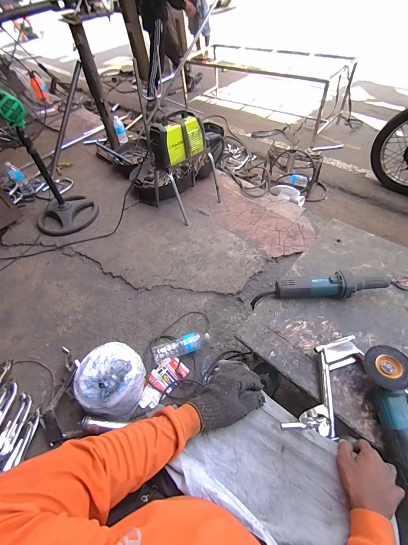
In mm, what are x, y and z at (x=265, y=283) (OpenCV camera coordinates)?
(333, 57, 1335)

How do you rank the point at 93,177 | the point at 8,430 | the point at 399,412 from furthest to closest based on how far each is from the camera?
1. the point at 93,177
2. the point at 8,430
3. the point at 399,412

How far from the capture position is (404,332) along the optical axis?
28.48 inches

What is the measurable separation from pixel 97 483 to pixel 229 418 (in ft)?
0.799

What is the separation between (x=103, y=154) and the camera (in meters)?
2.174

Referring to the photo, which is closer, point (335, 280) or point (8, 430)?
point (335, 280)

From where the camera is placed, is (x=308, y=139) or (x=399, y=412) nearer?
(x=399, y=412)

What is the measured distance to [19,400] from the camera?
3.427 feet

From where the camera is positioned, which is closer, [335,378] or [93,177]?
[335,378]

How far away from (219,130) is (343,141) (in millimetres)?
1143

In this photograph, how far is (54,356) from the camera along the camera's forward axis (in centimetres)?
116.1

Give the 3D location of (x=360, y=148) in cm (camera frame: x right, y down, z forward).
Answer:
(131.7, -104.0, 208.4)

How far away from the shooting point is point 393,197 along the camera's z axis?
1773 millimetres

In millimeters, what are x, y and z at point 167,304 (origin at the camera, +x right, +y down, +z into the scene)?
(-189, 169, 1295)

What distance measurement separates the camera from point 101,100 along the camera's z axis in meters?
1.852

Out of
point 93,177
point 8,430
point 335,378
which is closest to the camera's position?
point 335,378

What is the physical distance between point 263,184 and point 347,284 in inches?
50.52

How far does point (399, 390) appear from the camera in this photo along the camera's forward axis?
0.579 m

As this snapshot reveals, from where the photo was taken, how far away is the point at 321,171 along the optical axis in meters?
2.001

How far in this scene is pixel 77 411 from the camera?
1006mm

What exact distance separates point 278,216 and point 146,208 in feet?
2.984

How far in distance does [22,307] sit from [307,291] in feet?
4.748

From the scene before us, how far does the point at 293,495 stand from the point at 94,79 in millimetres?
2414
